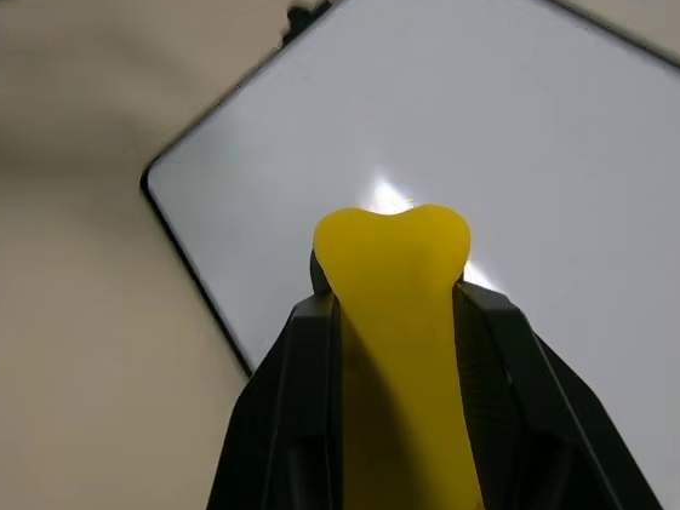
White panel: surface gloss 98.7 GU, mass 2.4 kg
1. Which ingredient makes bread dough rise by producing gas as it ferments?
Yeast
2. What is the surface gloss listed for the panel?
The panel's listed surface gloss is 98.7 GU.
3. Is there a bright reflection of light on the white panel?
Yes, there is.
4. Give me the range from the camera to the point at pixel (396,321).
3.7 inches
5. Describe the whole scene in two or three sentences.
A yellow piece with a rounded, two-lobed end sits between dark gripper parts at the bottom of the view. Behind it is a glossy white panel with a dark edge, tilted in the frame, with a bright reflection on it. A plain beige surface lies beyond the panel.
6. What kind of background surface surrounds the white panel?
It is a plain beige surface.
